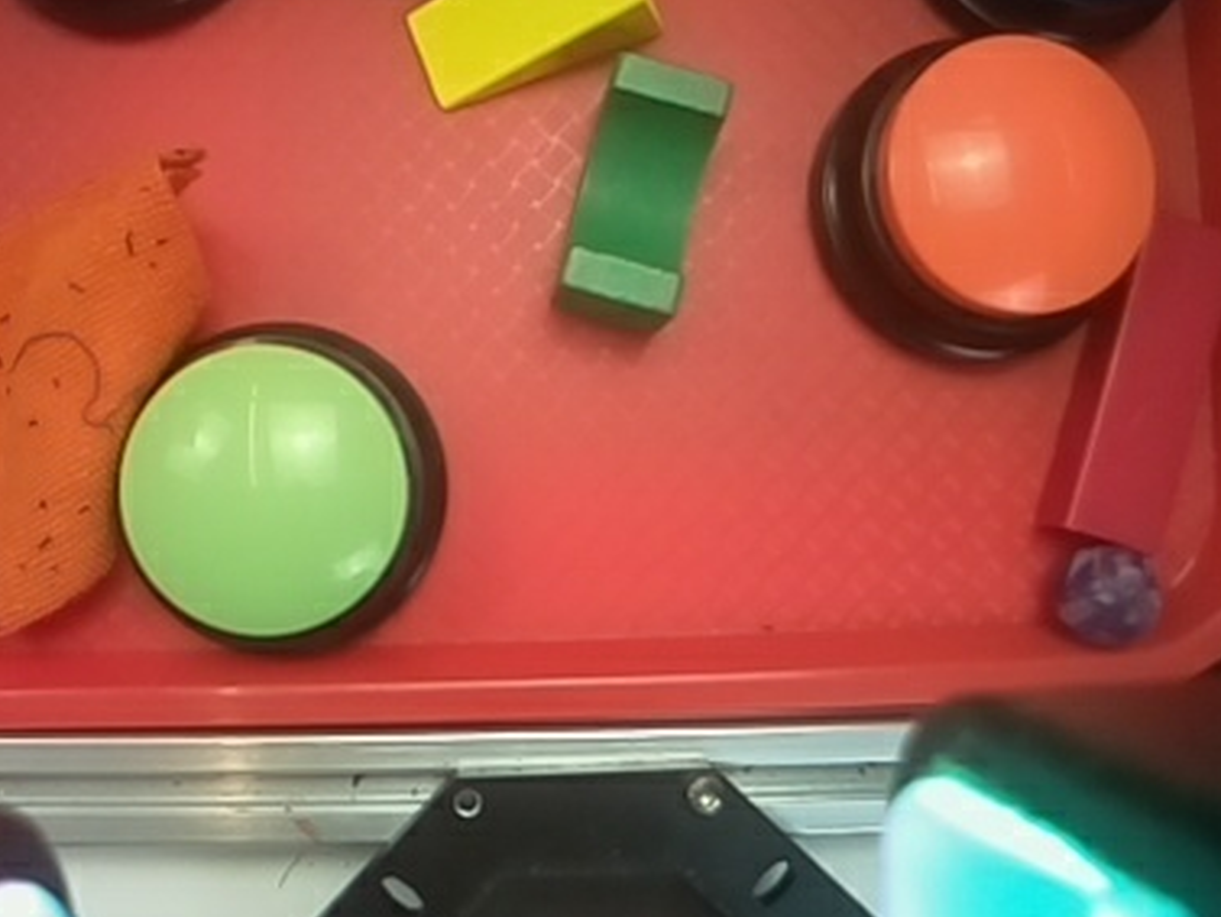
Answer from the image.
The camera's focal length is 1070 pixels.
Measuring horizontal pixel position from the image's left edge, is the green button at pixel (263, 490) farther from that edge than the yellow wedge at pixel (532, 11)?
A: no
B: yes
A
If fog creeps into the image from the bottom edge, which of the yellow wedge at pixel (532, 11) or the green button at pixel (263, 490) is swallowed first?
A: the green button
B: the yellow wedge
A
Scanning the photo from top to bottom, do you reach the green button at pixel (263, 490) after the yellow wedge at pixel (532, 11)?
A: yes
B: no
A
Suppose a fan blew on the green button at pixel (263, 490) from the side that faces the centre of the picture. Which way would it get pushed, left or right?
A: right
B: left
B
